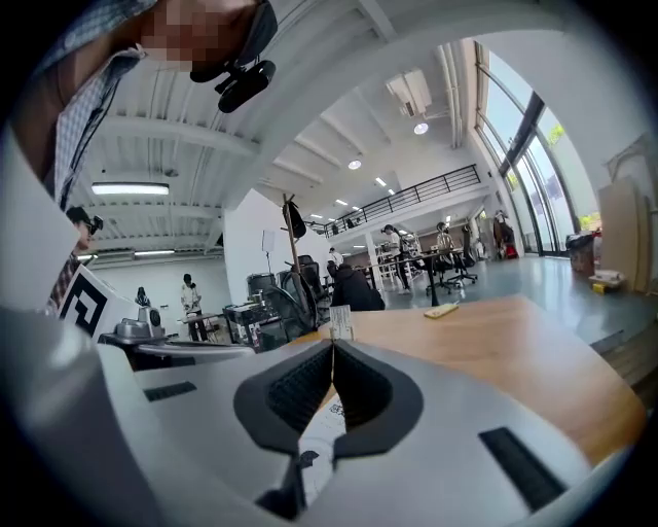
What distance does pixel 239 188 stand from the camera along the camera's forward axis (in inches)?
87.43

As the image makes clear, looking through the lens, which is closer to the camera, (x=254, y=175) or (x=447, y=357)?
(x=447, y=357)

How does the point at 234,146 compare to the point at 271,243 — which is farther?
the point at 271,243

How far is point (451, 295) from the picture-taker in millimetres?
2021

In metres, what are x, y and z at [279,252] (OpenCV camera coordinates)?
(-1.358, -0.308, 3.822)

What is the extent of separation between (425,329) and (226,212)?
3609mm

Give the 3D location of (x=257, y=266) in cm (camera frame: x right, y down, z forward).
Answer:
(-167.0, 2.8, 326.1)

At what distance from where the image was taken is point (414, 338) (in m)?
0.463

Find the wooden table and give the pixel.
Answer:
(503,350)

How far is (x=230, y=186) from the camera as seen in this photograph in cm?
229.2

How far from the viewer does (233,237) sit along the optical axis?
2.871 m

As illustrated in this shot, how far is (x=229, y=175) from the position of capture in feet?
6.730

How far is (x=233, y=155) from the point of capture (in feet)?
5.592

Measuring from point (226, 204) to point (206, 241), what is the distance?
7.083ft

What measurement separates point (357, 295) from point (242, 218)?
9.897 ft

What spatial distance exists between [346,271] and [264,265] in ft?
7.765

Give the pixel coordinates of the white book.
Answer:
[317, 432]

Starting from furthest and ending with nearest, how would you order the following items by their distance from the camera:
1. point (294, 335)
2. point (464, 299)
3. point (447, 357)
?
point (464, 299), point (294, 335), point (447, 357)

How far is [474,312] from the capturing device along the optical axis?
47.7cm

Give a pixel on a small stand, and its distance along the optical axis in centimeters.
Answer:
[340, 323], 61.3 centimeters
